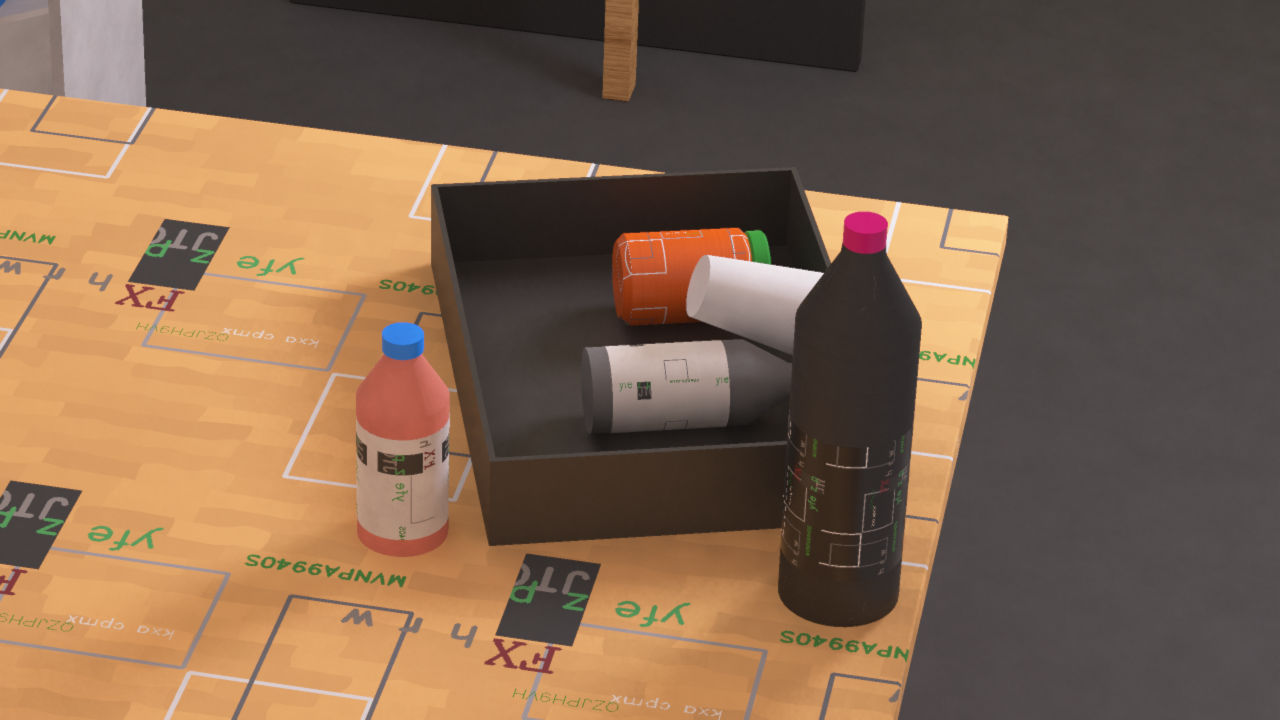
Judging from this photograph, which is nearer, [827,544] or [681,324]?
[827,544]

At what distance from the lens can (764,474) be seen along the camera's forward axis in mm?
2873

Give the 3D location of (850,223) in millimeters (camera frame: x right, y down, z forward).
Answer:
(144, -93, 2668)

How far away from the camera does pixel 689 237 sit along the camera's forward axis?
10.177 ft

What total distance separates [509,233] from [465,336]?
0.239 m

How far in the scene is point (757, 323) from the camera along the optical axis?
117.49 inches

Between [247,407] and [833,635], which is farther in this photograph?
[247,407]

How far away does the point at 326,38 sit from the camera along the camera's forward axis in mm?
4924

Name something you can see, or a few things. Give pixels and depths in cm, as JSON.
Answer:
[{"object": "bottle", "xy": [680, 385], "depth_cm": 296.1}]

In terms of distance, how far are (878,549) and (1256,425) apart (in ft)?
5.122

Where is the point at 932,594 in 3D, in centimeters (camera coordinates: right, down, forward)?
(29.7, 23.8, 396.7)

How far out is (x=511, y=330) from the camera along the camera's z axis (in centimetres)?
311.5

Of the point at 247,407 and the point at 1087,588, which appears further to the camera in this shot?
the point at 1087,588

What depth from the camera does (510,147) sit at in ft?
15.442

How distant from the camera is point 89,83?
439.5cm

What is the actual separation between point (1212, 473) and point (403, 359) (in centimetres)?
159.2

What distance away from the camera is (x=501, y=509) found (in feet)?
9.365

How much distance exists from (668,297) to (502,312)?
0.142 m
